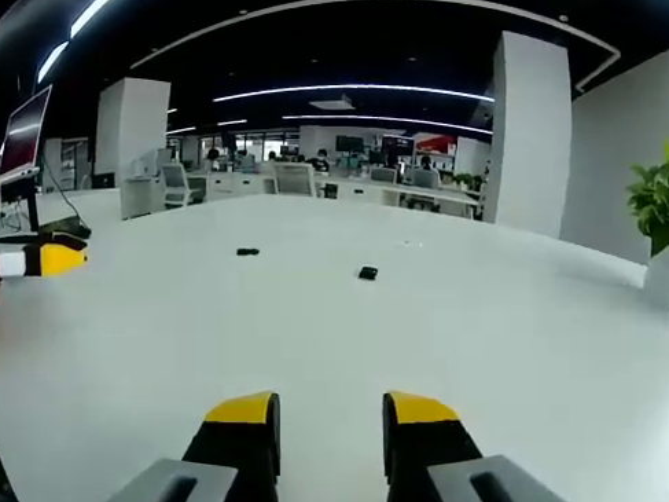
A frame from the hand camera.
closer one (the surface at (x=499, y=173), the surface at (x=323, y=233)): The surface at (x=323, y=233).
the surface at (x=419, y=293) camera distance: 1.1 feet.
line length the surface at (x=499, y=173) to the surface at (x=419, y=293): 8.1 feet.
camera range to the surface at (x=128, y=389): 0.5 feet.
